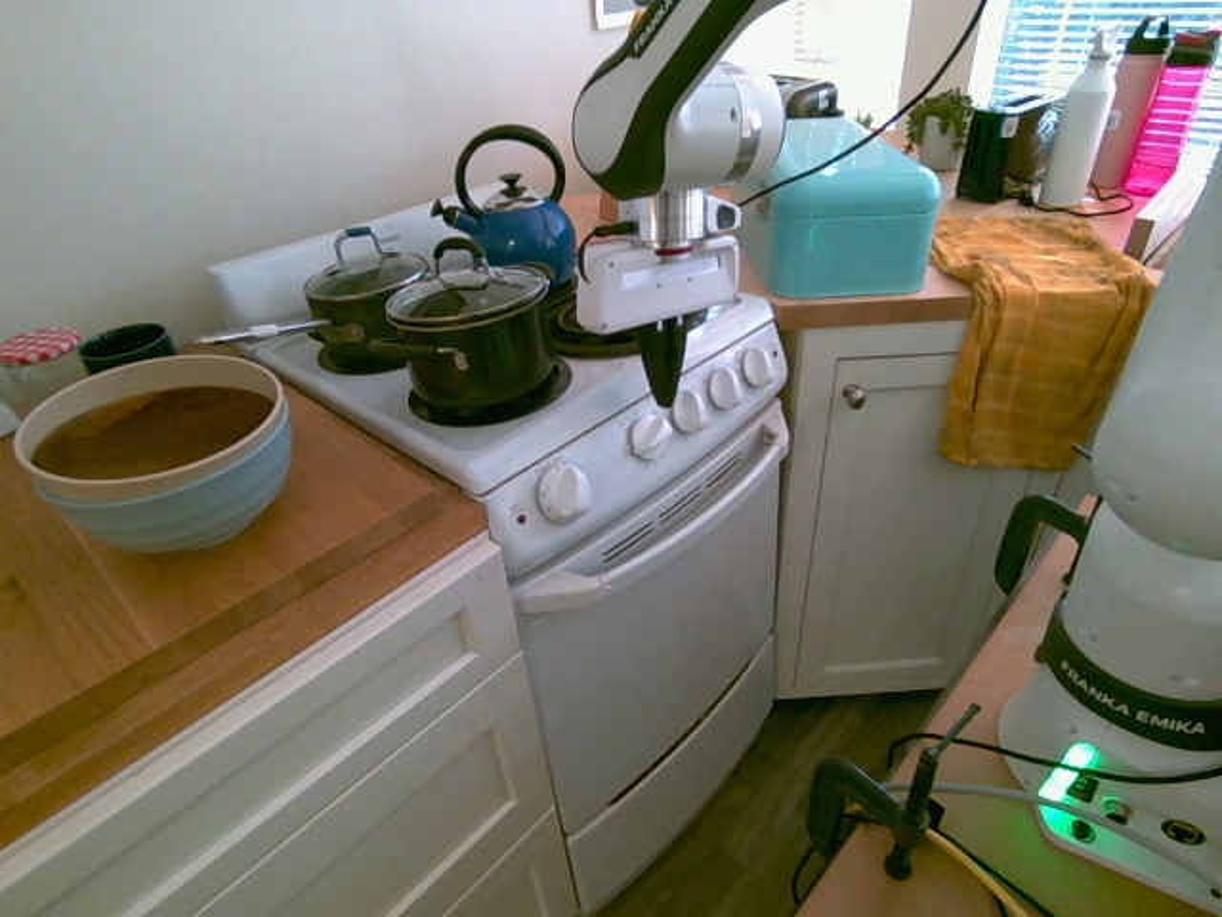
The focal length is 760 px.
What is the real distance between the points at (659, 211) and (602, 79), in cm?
15.5
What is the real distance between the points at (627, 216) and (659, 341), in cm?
12.8
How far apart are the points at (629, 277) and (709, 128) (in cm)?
16.9
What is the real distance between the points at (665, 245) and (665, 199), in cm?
4.5
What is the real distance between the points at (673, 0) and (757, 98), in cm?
13.0
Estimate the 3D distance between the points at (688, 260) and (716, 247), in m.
0.037
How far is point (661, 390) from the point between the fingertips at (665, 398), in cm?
2.3
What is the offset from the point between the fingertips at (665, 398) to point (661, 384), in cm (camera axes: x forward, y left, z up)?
-2.5, 0.6, 1.2
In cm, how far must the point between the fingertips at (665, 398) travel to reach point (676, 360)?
4.5
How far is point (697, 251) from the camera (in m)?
0.760
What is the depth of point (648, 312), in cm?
74.2
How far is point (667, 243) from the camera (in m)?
0.724
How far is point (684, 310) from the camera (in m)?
0.776
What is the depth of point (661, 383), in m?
0.793
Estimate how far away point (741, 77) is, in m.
0.600
